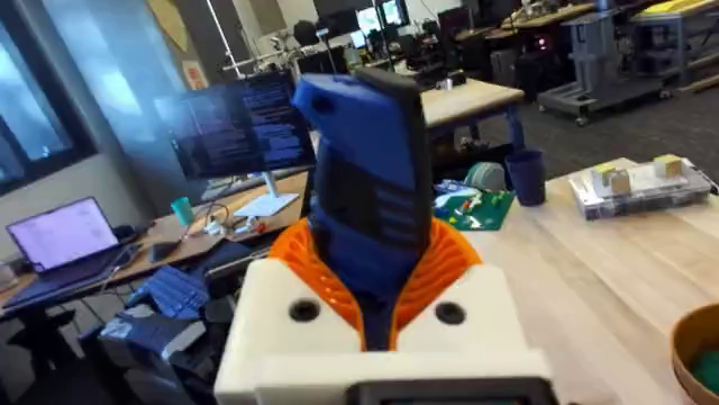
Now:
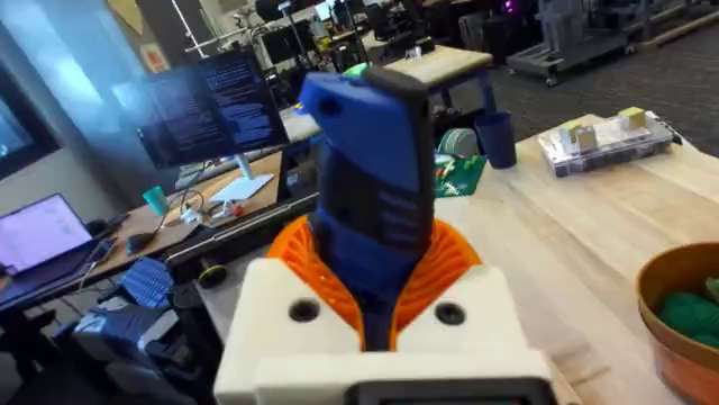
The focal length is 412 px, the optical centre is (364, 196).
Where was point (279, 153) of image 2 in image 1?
[305, 173]
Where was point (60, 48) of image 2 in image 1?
[107, 60]
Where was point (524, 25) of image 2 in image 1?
[556, 63]
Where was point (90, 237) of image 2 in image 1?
[116, 242]
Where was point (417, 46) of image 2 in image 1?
[448, 78]
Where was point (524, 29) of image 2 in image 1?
[556, 68]
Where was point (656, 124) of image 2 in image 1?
[693, 173]
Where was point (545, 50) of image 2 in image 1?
[577, 89]
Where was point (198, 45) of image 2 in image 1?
[235, 64]
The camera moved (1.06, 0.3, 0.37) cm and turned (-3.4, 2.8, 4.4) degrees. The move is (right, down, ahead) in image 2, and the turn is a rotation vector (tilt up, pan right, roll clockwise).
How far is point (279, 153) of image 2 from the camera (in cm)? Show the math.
Match in image 1: (305, 173)
Lens distortion: small
Corrected for the turn = (305, 173) rotated by (3.4, -2.8, -4.4) degrees = (281, 154)
Shift in x = 281 - 279 = 2 px, too small to triangulate
Depth by eye ≈ 191.4 cm
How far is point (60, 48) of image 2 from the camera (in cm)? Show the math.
Match in image 1: (107, 60)
Lens distortion: small
Corrected for the turn = (107, 60) rotated by (3.4, -2.8, -4.4) degrees = (61, 49)
Shift in x = 61 - 60 = 1 px, too small to triangulate
Depth by eye ≈ 257.9 cm
